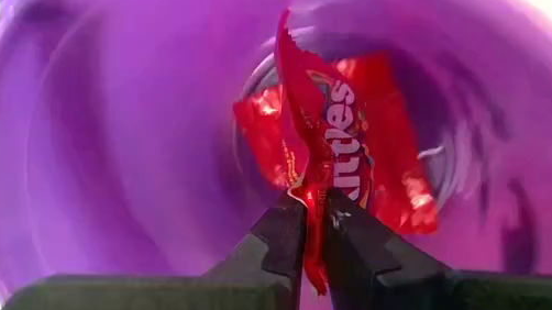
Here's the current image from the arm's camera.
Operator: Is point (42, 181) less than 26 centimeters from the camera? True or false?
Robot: true
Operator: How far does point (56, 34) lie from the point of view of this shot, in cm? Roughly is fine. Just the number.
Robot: 10
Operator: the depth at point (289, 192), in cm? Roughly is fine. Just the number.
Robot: 10
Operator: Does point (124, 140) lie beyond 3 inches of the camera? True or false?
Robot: true
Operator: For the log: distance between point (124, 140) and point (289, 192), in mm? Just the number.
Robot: 69
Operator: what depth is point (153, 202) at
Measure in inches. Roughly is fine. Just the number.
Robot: 6
